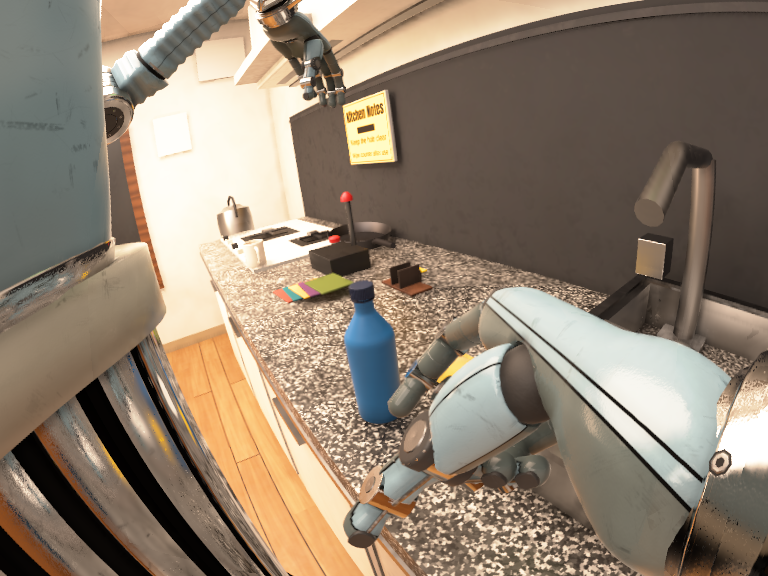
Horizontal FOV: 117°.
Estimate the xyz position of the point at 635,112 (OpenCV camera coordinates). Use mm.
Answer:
(528, -368, 607)

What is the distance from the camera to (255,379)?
139.8 cm

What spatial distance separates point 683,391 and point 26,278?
163 mm

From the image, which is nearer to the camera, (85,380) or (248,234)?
(85,380)

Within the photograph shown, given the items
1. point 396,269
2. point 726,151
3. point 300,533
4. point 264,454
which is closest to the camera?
point 726,151

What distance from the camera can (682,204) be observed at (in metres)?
0.586

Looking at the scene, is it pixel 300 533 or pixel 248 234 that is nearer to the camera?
pixel 300 533

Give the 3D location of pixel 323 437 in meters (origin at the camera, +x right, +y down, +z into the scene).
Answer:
(-0.089, 0.219, 0.517)

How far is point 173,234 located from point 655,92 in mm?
2999

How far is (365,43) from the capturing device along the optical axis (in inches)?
57.19

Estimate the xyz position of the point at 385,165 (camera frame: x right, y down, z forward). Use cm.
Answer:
(0.6, -49.9, 147.9)

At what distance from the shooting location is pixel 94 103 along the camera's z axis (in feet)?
0.316

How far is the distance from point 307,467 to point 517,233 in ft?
2.875

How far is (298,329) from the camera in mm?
868

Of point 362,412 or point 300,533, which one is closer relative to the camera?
point 362,412

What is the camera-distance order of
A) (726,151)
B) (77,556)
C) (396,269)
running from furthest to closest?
(396,269) → (726,151) → (77,556)

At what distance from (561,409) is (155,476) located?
0.160 m

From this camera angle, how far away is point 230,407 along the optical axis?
2.041 m

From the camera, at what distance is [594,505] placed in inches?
2.16

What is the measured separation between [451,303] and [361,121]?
37.80 inches

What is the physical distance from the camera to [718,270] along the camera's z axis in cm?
54.9

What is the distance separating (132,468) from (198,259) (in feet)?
9.794

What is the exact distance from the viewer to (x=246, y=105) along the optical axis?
2636 millimetres
